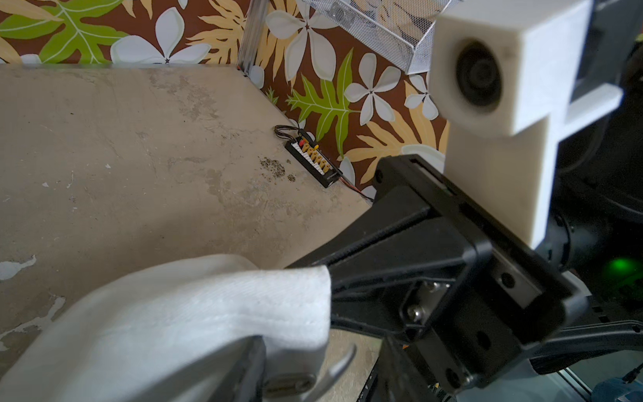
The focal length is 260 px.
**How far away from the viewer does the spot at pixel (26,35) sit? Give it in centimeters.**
44.4 cm

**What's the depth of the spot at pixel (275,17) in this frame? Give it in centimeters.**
71.0 cm

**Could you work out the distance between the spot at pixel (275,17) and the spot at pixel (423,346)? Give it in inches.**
31.7 in

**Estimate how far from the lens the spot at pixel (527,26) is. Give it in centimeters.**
6.0 cm

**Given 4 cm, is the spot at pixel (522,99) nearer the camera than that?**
No

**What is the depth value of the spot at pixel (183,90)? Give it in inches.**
23.0 in

